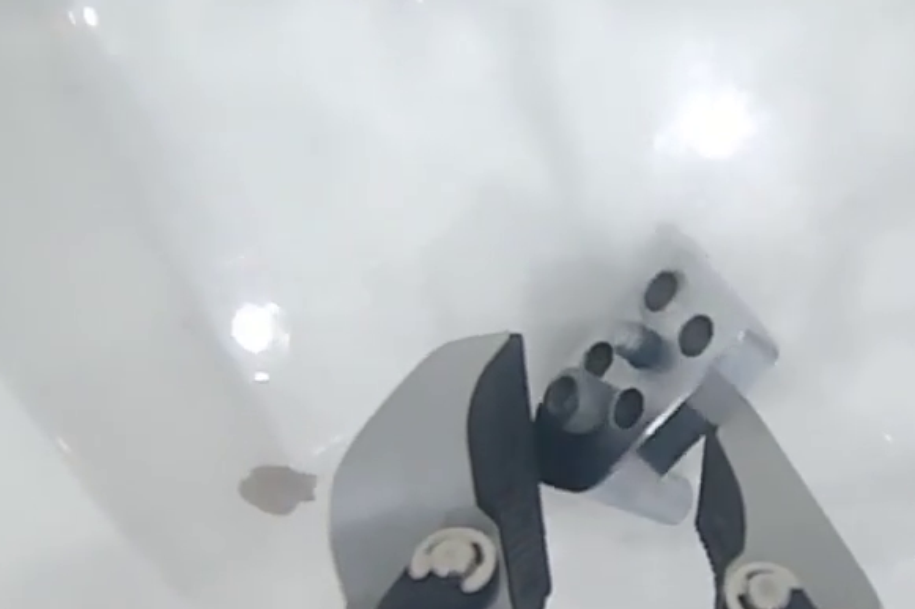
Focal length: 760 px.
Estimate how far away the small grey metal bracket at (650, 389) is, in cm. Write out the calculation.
True span ≈ 4.4 cm
Endpoints: (593, 492), (716, 273)
Span in the image = sqrt((716 - 593)^2 + (492 - 273)^2) = 251 px
Depth = focal length * true span / span in the image = 760 * 4.4 / 251 = 13.3 cm
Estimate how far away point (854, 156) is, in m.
0.129
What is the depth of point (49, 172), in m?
0.121
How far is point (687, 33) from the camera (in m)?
0.118
